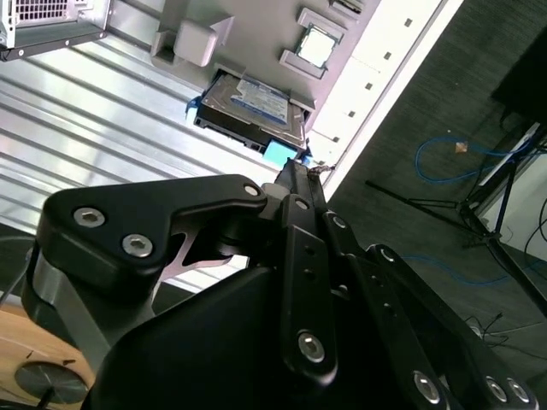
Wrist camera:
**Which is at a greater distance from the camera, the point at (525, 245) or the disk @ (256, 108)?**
The point at (525, 245) is further away.

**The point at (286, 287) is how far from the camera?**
Close to 7.7 cm.

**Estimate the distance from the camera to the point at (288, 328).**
It's 6.7 cm away.

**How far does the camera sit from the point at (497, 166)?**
It's 110.4 cm away.

